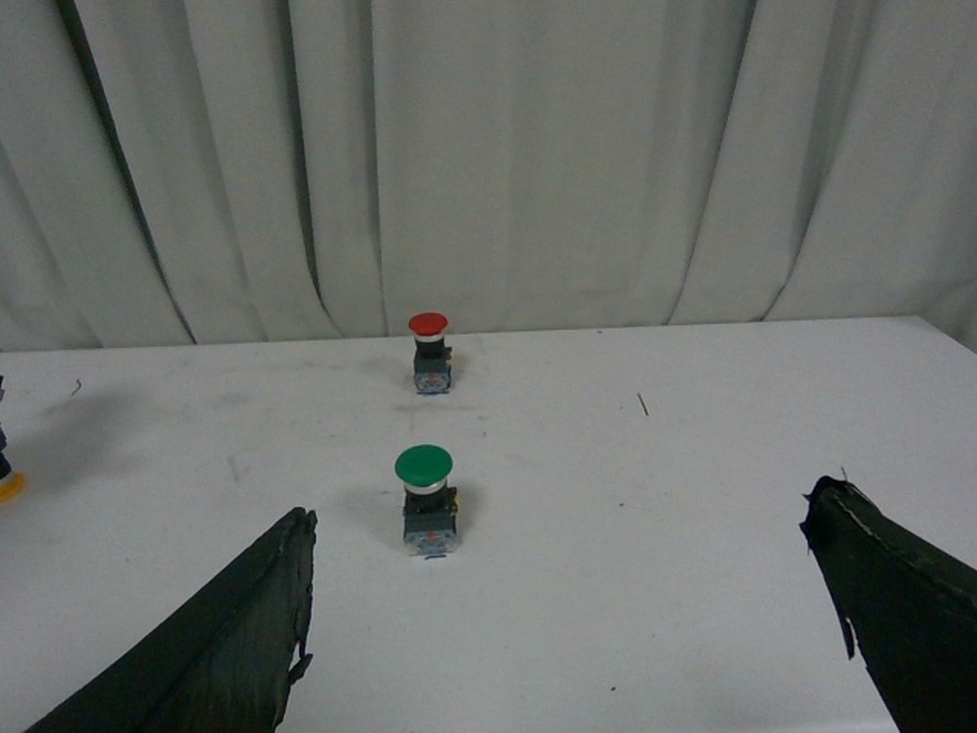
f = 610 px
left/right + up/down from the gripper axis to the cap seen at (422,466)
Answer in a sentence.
The alignment correction needed for the cap seen at (422,466) in the end effector's frame is 5.3 cm to the left and 18.3 cm down.
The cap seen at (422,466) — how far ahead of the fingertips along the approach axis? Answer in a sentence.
Only counting the approach direction, the cap seen at (422,466) is forward of the fingertip plane by 23.9 cm.
